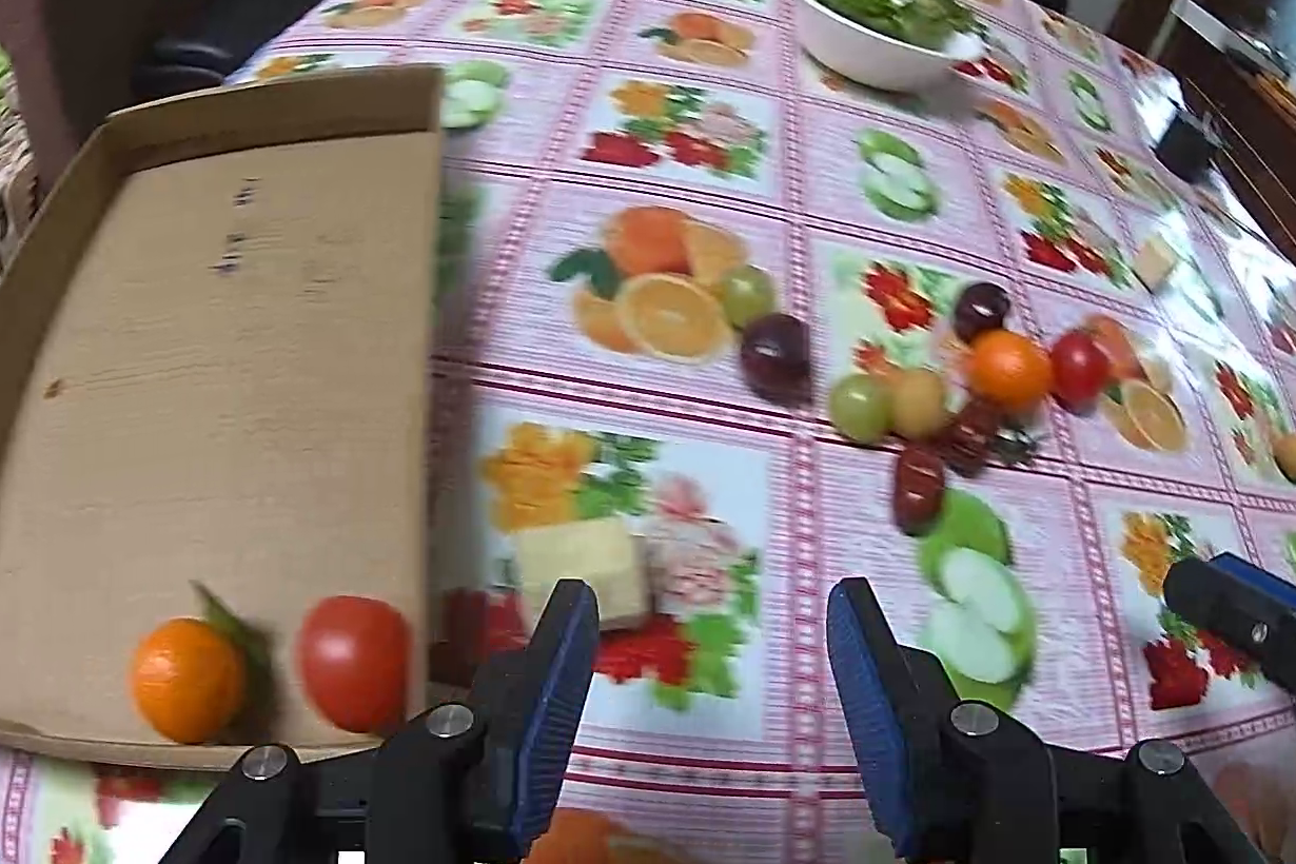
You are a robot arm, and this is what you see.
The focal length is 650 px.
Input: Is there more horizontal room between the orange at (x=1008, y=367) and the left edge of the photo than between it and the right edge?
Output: yes
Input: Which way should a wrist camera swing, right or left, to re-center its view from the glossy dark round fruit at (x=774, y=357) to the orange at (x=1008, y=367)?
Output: right
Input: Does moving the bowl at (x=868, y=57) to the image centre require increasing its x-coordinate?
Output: no
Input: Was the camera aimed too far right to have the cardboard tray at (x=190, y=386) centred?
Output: yes
